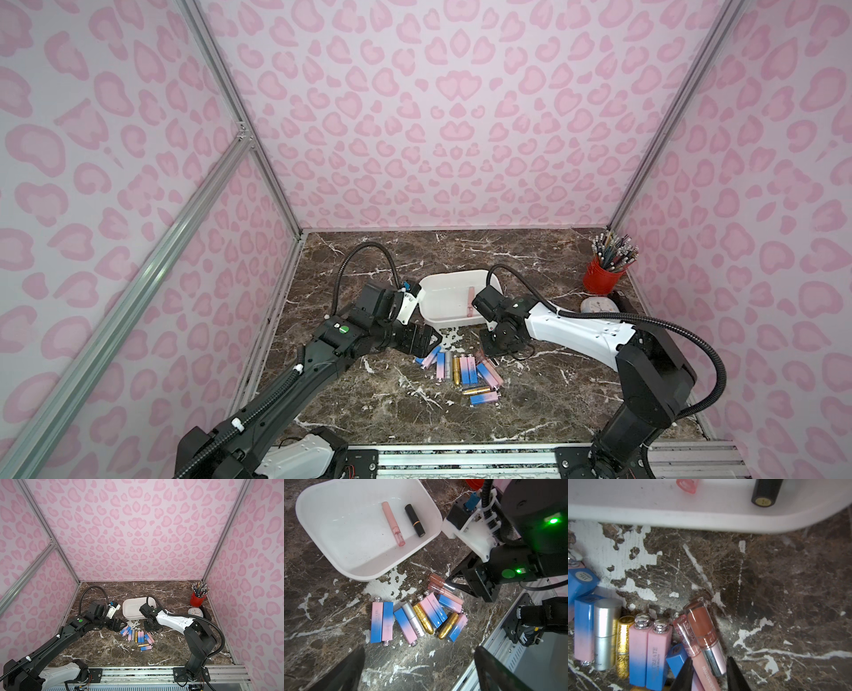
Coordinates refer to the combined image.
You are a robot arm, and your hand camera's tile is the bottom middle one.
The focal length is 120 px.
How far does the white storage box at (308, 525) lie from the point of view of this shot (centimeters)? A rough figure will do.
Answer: about 17 cm
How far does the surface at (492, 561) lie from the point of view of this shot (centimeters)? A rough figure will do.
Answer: about 18 cm
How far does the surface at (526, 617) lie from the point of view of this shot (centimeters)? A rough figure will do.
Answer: about 41 cm
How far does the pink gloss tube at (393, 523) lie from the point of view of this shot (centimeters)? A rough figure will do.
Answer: about 27 cm
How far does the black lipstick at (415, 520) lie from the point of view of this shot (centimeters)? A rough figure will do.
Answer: about 30 cm
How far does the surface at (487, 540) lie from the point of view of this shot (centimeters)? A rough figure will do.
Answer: about 19 cm
